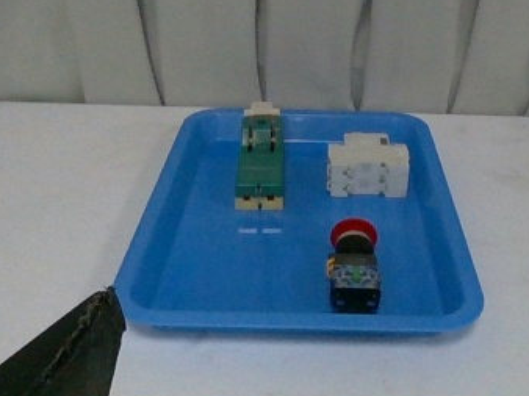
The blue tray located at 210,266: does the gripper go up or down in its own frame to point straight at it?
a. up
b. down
b
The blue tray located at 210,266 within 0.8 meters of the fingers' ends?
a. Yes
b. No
a
